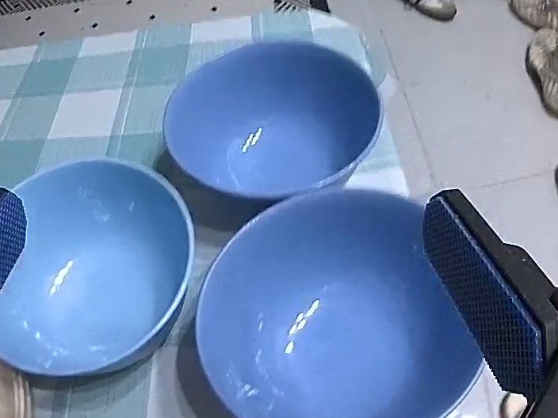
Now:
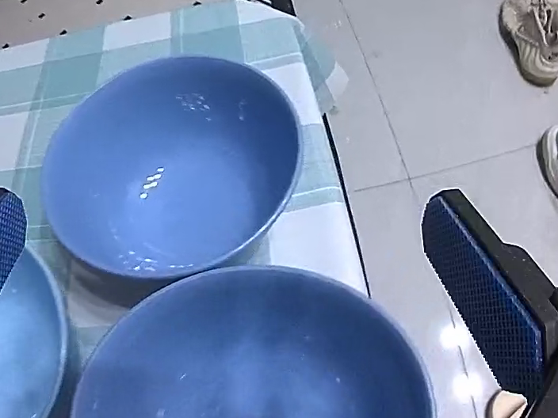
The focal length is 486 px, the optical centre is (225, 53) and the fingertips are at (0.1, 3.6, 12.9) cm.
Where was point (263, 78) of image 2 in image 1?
[349, 60]
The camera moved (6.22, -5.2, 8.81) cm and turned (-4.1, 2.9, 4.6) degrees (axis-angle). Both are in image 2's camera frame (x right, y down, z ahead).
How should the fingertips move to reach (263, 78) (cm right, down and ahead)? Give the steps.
In image 1: (349, 60)
Lens distortion: small
Corrected for the turn = (349, 60) rotated by (4.1, -2.9, -4.6) degrees = (322, 16)
Parallax in y = 16 − 78 = -62 px
Pixels from centre = 16 − 53 = -37 px
Depth = (focal length × move down − pixels from centre × move ahead) / parallax = (486 × (-5.2) − (-37) × 8.81) / (-62) = (-2527.2 − (-325.97)) / (-62) = -2201.23 / (-62) = 35.5 cm
Right of the camera = (x − centre x) × depth / focal length = (263 − 225) × 35.5 / 486 = 2.8 cm
Down from the camera = (y − centre y) × depth / focal length = (78 − 53) × 35.5 / 486 = 1.8 cm
From the fingertips = (right, down, depth) − fingertips = (2.8, 1.8, 35.5) − (0.1, 3.6, 12.9) = (2.7, -1.8, 22.6) cm
Between the fingers? no
